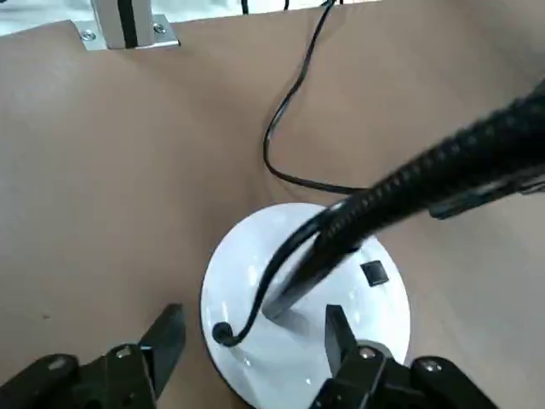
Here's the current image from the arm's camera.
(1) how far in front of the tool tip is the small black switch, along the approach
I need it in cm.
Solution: That'd be 7.5cm.
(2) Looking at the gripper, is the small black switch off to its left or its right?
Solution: Right, I think.
